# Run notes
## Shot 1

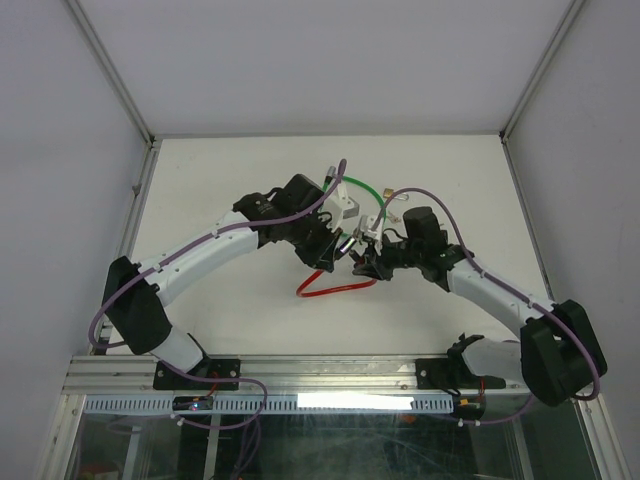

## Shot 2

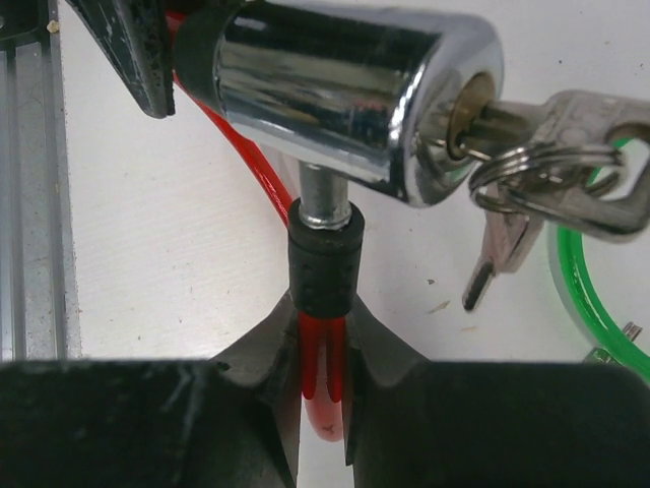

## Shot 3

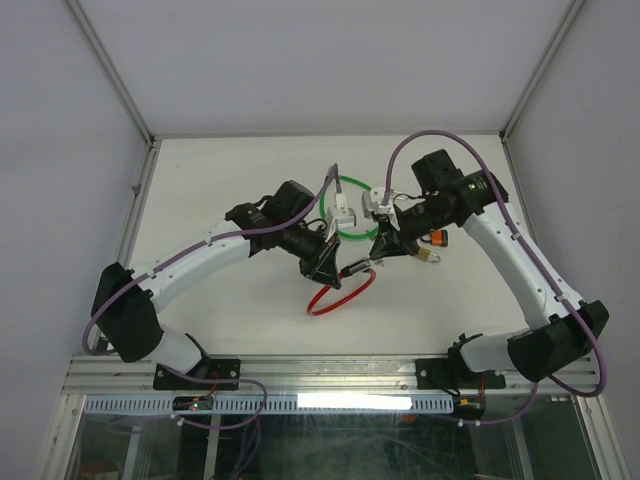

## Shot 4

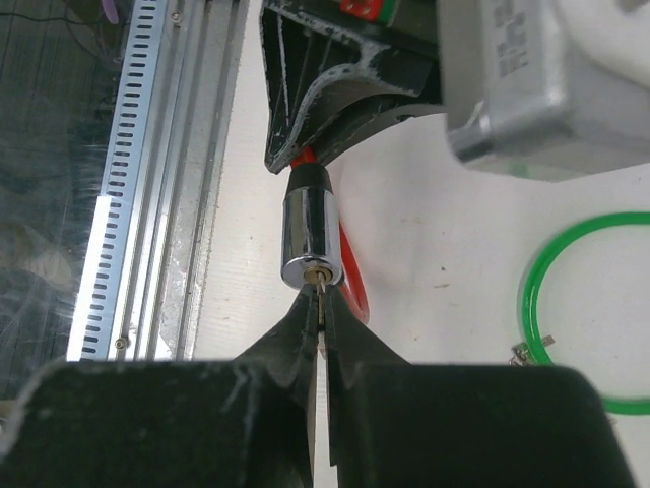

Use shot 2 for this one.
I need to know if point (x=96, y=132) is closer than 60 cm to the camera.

yes

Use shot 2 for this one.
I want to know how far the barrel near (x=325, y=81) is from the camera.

approx. 5.8 cm

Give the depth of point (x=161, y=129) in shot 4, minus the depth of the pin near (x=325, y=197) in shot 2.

33.9 cm

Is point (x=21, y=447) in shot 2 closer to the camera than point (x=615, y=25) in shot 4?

yes

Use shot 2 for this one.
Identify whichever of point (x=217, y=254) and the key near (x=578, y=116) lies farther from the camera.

point (x=217, y=254)

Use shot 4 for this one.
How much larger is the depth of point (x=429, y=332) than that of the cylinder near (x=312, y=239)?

approx. 22.4 cm

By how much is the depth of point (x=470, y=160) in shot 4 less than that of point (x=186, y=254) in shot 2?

19.0 cm

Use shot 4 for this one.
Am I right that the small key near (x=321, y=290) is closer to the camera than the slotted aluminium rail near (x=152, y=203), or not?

yes

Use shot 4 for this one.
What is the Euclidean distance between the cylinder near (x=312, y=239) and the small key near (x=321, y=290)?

approx. 2.5 cm

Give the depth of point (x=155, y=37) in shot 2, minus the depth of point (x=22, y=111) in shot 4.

-34.6 cm

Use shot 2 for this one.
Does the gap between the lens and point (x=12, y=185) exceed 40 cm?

no

